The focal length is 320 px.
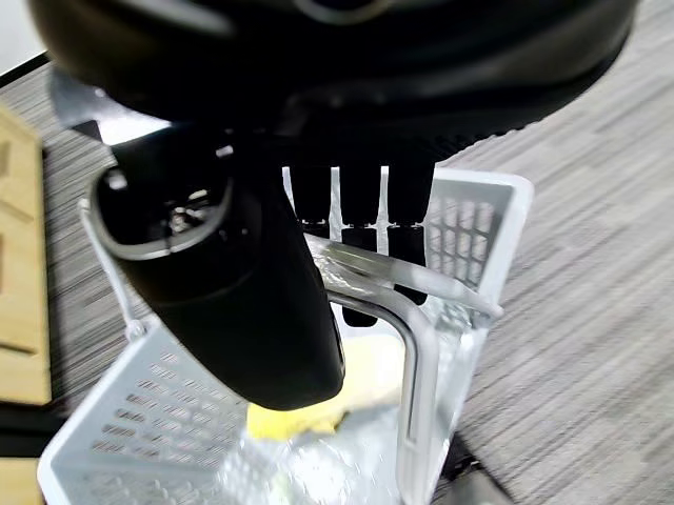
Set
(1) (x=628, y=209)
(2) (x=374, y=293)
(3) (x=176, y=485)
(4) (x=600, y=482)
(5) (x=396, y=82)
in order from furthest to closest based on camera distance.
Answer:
(1) (x=628, y=209) → (4) (x=600, y=482) → (3) (x=176, y=485) → (2) (x=374, y=293) → (5) (x=396, y=82)

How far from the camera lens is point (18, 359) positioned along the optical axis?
0.654 metres

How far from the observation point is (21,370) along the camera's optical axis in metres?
0.646

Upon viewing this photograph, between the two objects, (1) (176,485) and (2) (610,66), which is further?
(1) (176,485)

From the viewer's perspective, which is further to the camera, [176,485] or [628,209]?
[628,209]

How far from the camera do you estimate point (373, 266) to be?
0.104 meters

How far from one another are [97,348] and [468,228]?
934 mm

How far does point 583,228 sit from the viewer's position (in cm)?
66.5

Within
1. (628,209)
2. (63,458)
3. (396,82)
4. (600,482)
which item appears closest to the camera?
(396,82)

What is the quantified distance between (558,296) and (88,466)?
28.55 inches

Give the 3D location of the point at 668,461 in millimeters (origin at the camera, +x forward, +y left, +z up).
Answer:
(458, -492, -295)

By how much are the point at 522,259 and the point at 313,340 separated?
0.712 m

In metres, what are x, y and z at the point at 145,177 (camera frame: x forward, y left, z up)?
(0.051, 0.031, 0.014)

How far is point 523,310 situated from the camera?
2.004 feet

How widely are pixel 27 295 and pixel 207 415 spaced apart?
749 mm

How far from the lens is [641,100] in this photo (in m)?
0.799

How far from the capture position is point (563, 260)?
2.109ft

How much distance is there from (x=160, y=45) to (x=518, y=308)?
2.284 feet

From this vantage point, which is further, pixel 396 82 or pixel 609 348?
pixel 609 348

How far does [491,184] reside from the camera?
0.258 meters

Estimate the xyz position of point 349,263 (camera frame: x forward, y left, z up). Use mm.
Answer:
(106, -4, 0)

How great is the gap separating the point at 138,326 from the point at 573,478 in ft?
2.061

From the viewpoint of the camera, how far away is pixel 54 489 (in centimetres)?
23.1
